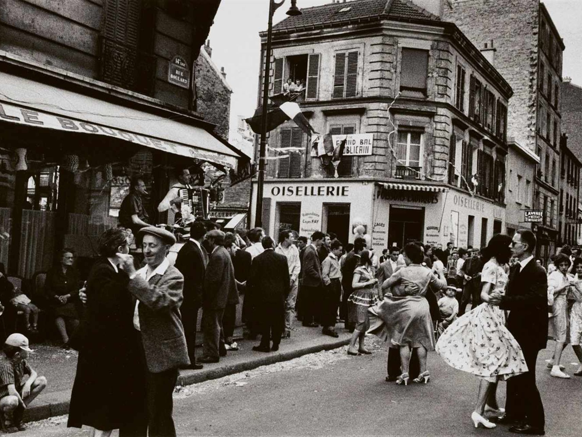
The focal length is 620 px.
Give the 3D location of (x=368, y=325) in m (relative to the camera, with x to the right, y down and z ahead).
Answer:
(1.23, 1.70, 9.80)

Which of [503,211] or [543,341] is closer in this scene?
[543,341]

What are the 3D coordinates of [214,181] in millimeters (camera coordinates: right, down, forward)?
(-1684, -812, 13742)

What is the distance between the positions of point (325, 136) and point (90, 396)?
2358 cm

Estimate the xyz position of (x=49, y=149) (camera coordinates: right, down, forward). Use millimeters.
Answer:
(-3918, -1124, 10106)

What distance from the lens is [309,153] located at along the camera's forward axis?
27929mm

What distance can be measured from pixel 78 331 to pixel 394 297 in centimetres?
447

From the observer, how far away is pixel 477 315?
6.03 meters

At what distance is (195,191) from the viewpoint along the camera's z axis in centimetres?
1339

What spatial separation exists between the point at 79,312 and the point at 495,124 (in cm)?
2989

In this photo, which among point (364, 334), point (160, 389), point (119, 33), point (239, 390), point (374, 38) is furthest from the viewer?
point (374, 38)

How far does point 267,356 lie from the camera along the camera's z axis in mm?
8997

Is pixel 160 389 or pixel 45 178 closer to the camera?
pixel 160 389

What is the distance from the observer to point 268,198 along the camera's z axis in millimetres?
28781

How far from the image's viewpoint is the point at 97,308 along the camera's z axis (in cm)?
428

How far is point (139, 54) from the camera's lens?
12.2 m

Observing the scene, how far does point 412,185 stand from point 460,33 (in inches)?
287

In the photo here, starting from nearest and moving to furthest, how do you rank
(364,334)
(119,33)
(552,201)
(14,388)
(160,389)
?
1. (160,389)
2. (14,388)
3. (364,334)
4. (119,33)
5. (552,201)

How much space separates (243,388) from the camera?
24.0 ft

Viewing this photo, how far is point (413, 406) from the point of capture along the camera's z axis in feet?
21.6

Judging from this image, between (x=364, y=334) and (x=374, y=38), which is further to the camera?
(x=374, y=38)

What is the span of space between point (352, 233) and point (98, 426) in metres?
22.1

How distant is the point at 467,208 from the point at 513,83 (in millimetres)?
14028
